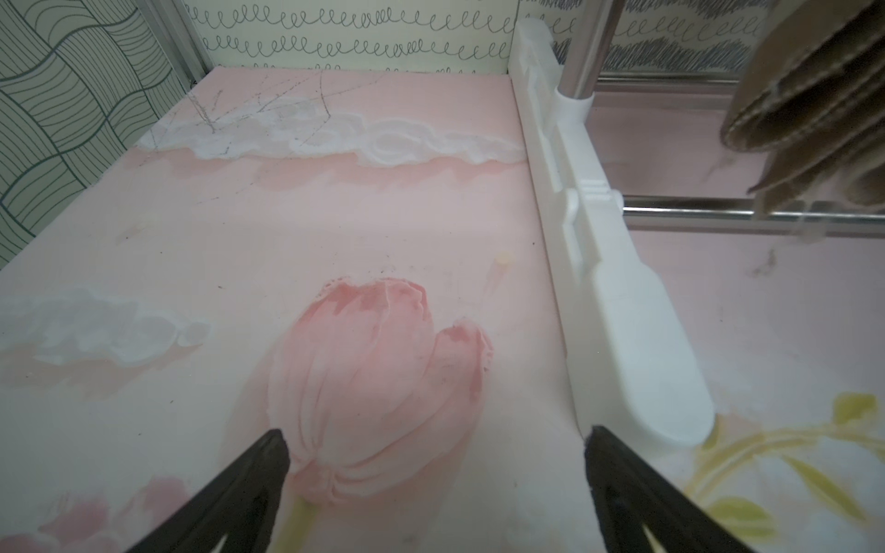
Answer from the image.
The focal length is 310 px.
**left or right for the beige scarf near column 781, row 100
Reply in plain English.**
To reach the beige scarf near column 781, row 100, the hand has to go right.

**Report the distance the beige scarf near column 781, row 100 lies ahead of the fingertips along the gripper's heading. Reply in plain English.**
The along-axis distance from the fingertips to the beige scarf near column 781, row 100 works out to 2.8 inches.

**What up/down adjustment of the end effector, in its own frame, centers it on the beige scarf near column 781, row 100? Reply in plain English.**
The gripper's vertical error to the beige scarf near column 781, row 100, expressed in its own frame, is 3.5 inches up.

